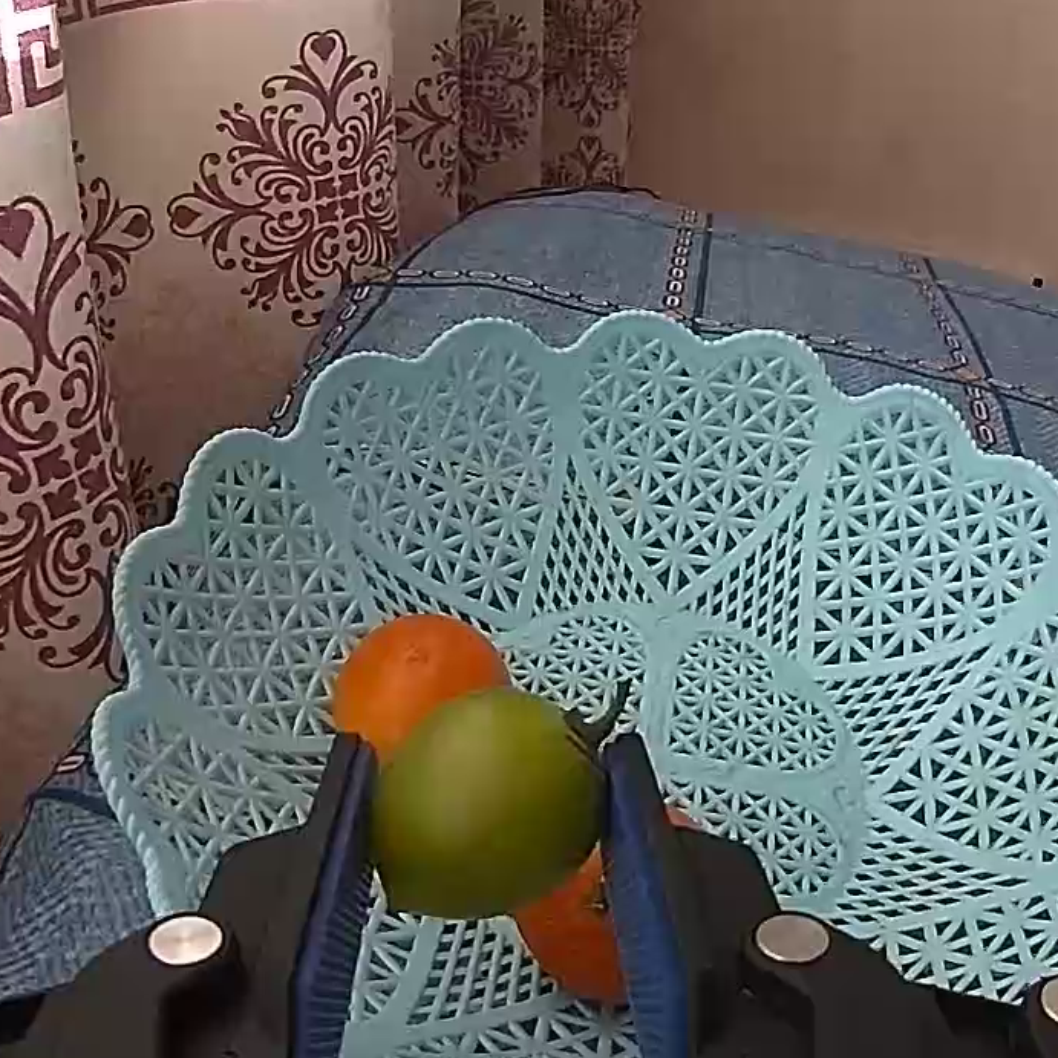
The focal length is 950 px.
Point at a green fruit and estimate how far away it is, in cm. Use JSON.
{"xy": [487, 807], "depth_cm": 10.5}
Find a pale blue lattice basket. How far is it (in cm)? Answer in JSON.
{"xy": [870, 656], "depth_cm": 22.3}
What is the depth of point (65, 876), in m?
0.17
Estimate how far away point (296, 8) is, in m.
0.33
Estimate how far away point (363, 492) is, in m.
0.23
